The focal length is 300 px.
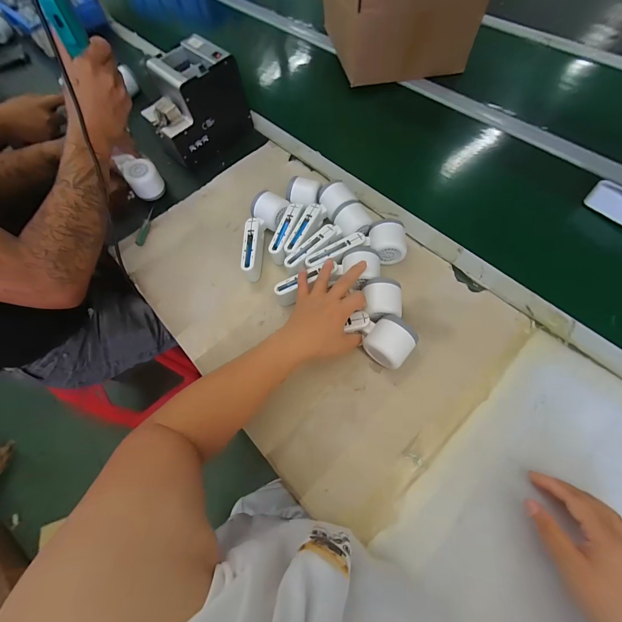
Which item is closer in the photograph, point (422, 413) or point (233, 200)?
point (422, 413)

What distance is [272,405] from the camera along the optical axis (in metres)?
0.417

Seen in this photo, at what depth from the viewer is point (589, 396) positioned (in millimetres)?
378

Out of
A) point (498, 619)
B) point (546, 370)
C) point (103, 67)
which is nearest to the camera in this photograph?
point (498, 619)

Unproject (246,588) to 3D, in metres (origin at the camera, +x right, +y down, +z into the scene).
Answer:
(-0.032, 0.138, 0.150)

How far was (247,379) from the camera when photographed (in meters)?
0.361

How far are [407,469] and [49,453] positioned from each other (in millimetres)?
1495

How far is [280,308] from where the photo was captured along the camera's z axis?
0.484 m

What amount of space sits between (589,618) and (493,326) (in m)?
0.302

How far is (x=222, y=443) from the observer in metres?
0.333

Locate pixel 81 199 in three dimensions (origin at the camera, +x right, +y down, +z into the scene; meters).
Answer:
(-0.337, -0.165, 0.444)

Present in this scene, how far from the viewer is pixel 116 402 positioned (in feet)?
4.653

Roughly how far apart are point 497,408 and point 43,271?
2.057ft

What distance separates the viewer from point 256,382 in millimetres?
367

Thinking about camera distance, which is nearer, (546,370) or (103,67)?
(546,370)

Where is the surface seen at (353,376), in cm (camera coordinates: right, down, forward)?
(6.0, 9.3, 42.5)

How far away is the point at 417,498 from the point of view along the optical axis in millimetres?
358

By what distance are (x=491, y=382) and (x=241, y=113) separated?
2.254 feet

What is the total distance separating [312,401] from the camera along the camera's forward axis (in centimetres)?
41.8

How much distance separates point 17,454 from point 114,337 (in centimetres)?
96.9

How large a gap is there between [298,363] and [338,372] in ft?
0.230

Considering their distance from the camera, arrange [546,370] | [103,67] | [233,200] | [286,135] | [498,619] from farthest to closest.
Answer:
[286,135], [233,200], [103,67], [546,370], [498,619]
